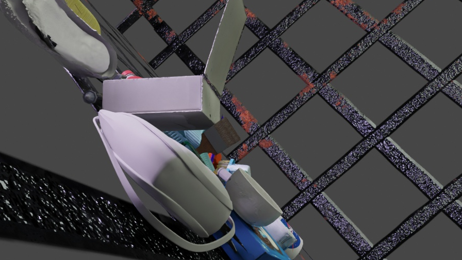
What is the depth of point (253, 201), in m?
0.755
